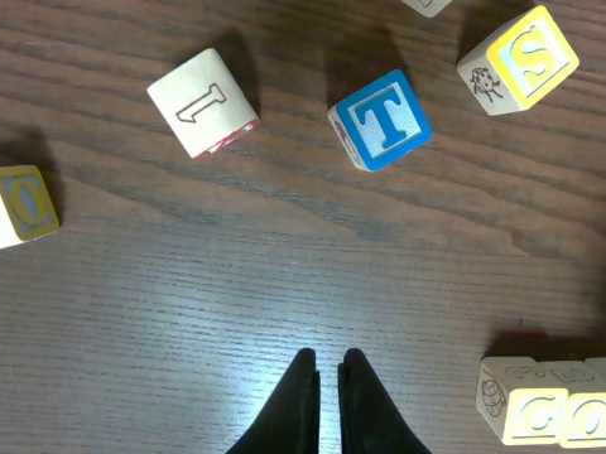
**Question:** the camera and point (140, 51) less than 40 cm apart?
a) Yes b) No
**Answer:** a)

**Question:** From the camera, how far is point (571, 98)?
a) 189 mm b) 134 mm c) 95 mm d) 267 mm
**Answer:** a)

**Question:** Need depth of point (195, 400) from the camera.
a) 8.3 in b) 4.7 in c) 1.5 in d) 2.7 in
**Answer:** a)

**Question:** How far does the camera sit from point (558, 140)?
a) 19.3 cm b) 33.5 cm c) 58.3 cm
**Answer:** a)

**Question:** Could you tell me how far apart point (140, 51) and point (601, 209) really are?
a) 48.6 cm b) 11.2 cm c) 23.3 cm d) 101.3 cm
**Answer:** c)

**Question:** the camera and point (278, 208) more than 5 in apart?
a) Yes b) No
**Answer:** a)

